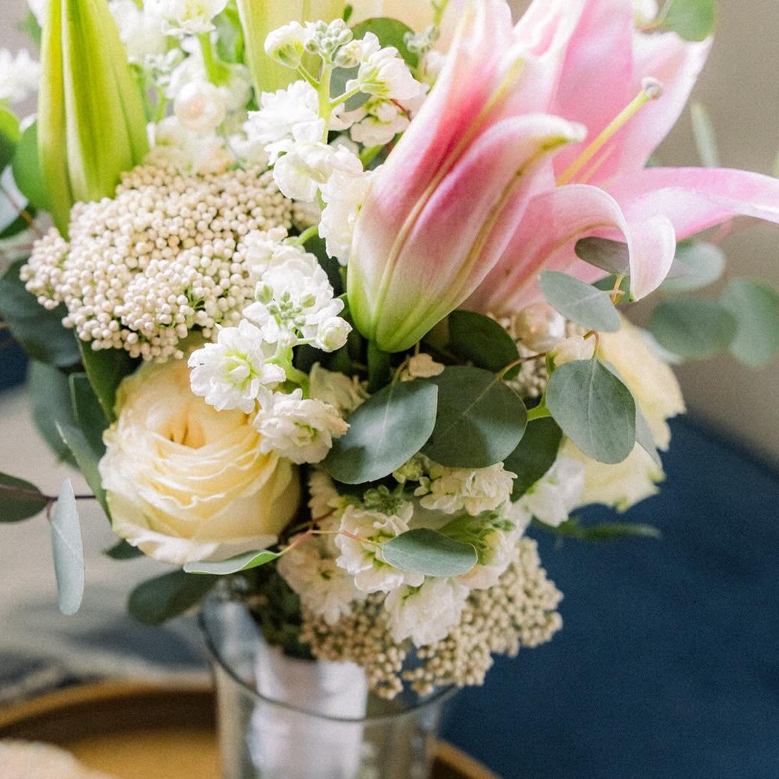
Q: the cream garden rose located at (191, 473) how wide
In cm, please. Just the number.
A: 7.1
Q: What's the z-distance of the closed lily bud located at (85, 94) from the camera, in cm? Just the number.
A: 65.6
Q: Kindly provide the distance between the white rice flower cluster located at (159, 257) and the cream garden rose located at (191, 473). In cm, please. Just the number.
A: 7.4
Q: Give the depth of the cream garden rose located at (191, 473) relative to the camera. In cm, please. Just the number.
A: 63.3
